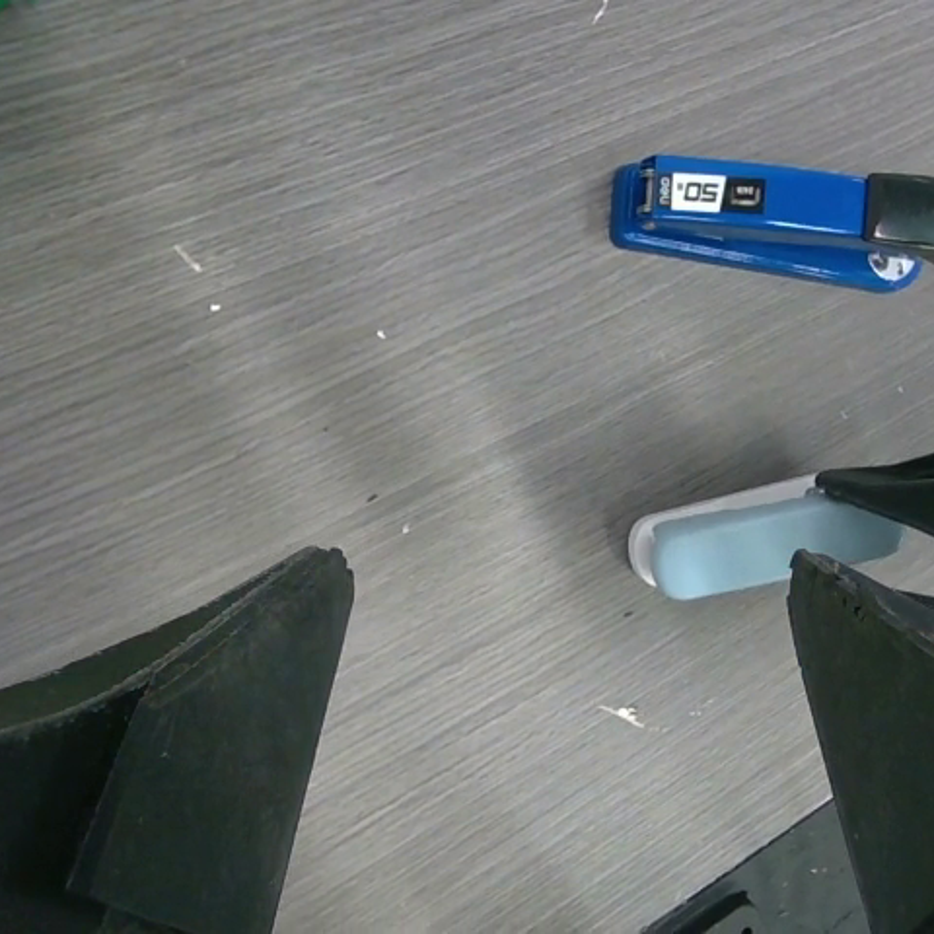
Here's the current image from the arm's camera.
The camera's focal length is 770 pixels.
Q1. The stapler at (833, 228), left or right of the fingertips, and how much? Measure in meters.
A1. Right by 0.098 meters.

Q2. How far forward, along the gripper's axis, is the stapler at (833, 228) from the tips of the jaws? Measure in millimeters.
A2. Approximately 167 millimeters.

